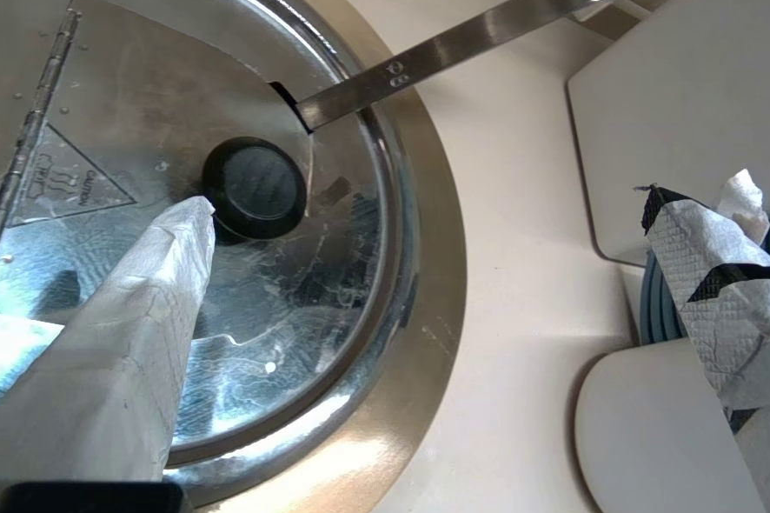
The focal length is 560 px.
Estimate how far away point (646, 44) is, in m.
0.328
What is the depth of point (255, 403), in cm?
20.1
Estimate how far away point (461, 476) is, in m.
0.245
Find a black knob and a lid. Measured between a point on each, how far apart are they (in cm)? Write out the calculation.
Black knob: pixel (255, 186), depth: about 21.1 cm
Lid: pixel (117, 83), depth: about 21.0 cm
Gap in the image plane: about 6.4 cm
Depth gap = 21.1 - 21.0 = 0.1 cm
Total distance = sqrt(gap in the image plane^2 + depth gap^2) = sqrt(6.4^2 + 0.1^2) = 6.4 cm
